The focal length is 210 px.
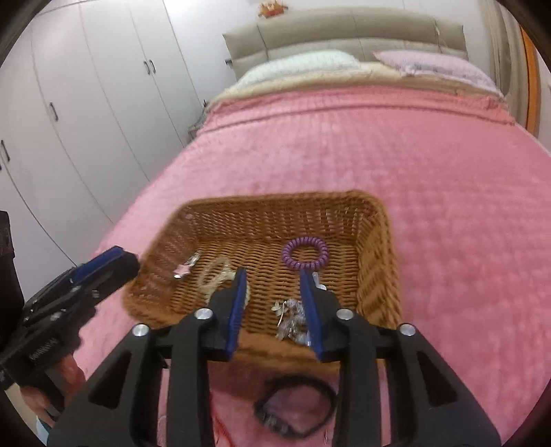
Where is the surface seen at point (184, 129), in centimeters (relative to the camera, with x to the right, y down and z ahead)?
(-75.2, -78.8, 154.1)

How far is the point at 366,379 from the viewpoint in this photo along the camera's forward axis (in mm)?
45

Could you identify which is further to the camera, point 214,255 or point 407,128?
point 407,128

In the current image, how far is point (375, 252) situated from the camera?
0.19 m

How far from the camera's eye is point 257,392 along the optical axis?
15.3 cm

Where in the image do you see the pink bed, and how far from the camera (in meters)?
[413, 165], 0.335 meters

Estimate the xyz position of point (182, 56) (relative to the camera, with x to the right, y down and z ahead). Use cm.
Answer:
(-84.0, -152.2, 134.4)

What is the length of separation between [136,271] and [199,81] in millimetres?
2034

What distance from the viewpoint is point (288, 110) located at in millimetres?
761

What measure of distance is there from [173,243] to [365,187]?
30.9cm

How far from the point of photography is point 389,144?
41.2 centimetres

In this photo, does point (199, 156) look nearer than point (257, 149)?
No

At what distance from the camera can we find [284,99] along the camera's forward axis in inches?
33.07

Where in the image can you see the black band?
(296, 406)

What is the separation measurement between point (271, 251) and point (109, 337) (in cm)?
29.8

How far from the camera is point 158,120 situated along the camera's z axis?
49.42 inches

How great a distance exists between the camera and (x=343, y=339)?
6.6 centimetres

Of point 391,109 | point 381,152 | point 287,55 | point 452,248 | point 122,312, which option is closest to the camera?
point 452,248

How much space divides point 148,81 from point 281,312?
1.72 m
